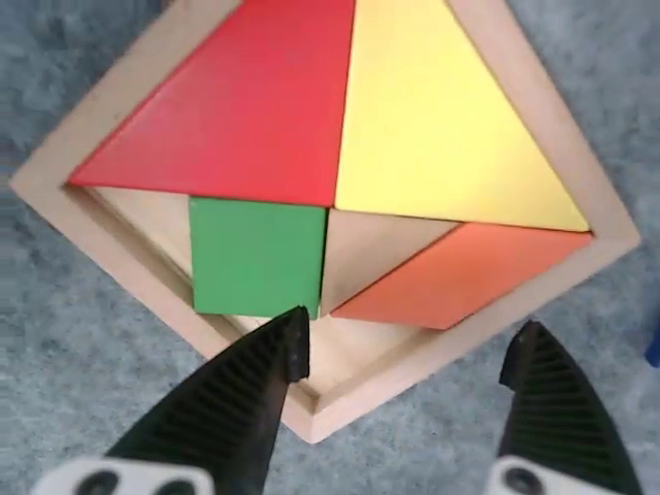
Using the camera axes x right, y down, z forward, what are the x, y, z coordinates of the green square in inches? -0.8, 0.2, 5.4
